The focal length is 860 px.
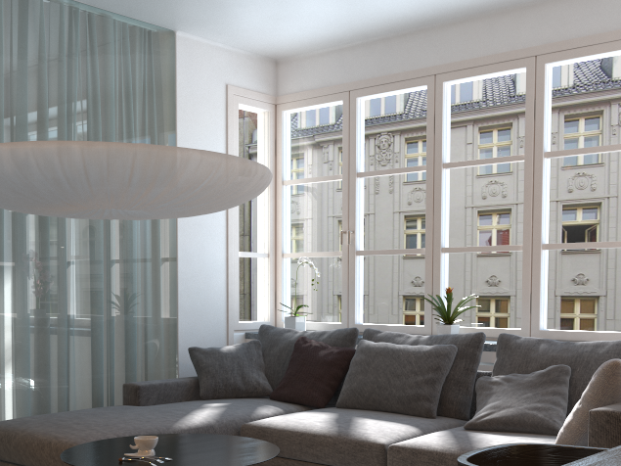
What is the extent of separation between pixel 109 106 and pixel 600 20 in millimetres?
2893

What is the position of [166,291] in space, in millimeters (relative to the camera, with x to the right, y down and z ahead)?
(-942, 383, 5676)

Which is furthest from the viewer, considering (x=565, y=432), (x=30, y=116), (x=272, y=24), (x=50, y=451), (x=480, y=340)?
(x=272, y=24)

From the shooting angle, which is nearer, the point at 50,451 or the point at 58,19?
the point at 50,451

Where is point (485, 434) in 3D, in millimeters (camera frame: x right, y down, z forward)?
(817, 932, 3939)

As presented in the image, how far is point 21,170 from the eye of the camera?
333cm

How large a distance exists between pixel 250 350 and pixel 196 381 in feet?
1.32

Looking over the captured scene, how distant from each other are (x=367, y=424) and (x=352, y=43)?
288 cm

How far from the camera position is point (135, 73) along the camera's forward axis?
5592mm

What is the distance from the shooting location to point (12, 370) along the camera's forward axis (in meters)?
4.80

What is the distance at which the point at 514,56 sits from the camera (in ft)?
17.3

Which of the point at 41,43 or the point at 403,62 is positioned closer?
the point at 41,43

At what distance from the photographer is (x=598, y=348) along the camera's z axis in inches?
166

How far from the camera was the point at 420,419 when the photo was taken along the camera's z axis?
442 cm

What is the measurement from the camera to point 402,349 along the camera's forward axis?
478cm

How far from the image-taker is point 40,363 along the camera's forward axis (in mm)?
4941

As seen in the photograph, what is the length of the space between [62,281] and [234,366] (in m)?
1.15

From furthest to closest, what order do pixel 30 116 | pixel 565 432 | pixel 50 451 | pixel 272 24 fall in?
pixel 272 24, pixel 30 116, pixel 50 451, pixel 565 432

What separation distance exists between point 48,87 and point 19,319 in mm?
1335

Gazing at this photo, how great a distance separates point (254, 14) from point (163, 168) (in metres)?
2.40

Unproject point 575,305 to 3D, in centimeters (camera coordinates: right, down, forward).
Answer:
(1839, 505, 5972)

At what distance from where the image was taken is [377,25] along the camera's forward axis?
5.73m
